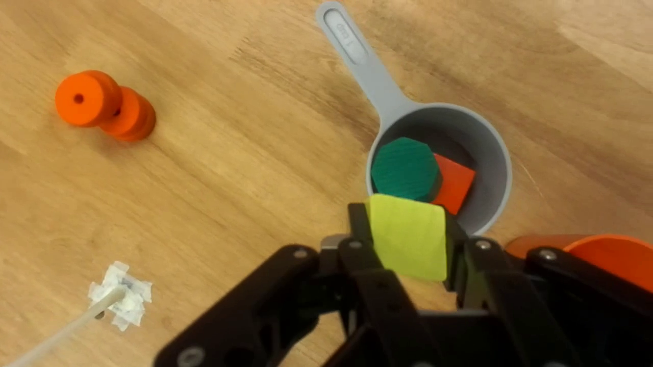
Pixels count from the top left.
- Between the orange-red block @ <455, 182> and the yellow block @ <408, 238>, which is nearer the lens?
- Measured from the camera, the closer of the yellow block @ <408, 238> and the orange-red block @ <455, 182> is the yellow block.
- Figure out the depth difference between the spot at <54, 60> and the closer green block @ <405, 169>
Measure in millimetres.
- Along the depth axis, the spot at <54, 60> lies beyond the green block @ <405, 169> by 77 mm.
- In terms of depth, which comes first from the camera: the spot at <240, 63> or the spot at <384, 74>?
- The spot at <240, 63> and the spot at <384, 74> differ in depth, and the closer of them is the spot at <384, 74>.
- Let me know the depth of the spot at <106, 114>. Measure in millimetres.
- The camera's distance to the spot at <106, 114> comes out to 261 mm.
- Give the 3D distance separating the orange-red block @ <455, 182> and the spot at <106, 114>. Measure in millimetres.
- Taking depth into account, the orange-red block @ <455, 182> and the spot at <106, 114> are 243 mm apart.
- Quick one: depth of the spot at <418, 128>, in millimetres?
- The spot at <418, 128> appears at a camera distance of 263 mm.
